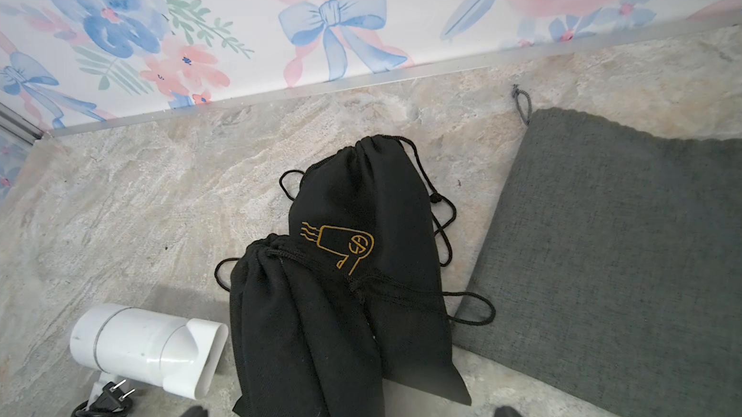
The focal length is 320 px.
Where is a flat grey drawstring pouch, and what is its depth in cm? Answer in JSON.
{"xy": [634, 273], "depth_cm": 27.4}
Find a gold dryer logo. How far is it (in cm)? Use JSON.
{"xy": [357, 245], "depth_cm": 29.3}
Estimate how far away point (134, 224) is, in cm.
49.0
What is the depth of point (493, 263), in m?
0.313
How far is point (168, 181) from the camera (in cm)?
50.7
